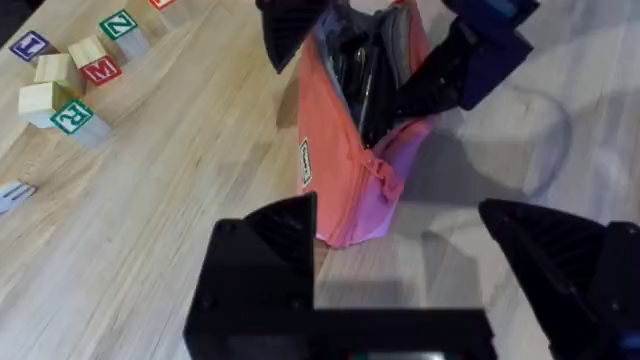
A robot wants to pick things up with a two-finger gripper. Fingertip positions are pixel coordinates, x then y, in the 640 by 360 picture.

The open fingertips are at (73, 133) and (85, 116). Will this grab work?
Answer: No

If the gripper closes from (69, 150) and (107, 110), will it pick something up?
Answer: Yes

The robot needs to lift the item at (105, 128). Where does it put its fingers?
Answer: [[68, 144], [104, 113]]

